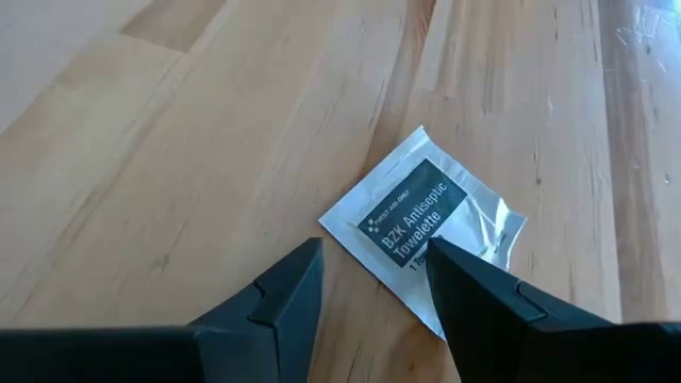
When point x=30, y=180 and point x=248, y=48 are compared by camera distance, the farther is point x=248, y=48.
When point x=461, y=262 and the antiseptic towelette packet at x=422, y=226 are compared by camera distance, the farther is the antiseptic towelette packet at x=422, y=226.
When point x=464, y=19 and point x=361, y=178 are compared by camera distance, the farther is point x=464, y=19.
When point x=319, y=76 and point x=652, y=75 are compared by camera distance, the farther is point x=652, y=75.
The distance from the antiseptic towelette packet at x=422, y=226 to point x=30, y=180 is 5 inches.
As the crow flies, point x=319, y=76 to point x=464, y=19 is 3 inches.
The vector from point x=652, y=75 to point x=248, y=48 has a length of 7 inches.
